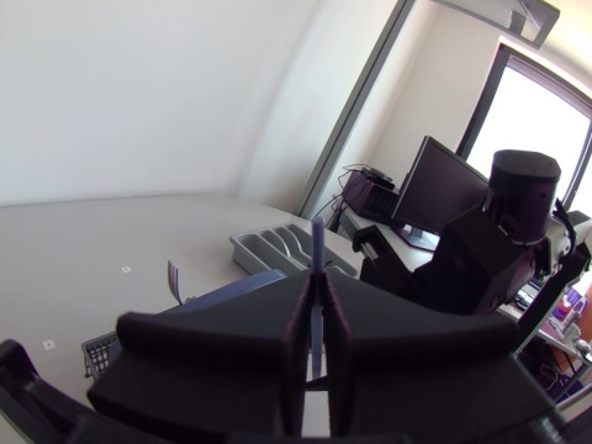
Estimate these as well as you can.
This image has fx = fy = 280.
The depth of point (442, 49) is 1.82 metres.
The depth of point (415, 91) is 2.01 metres.
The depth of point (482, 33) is 1.61 metres.
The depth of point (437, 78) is 1.91 metres.
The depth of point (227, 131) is 0.88 metres.
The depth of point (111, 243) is 0.50 metres.
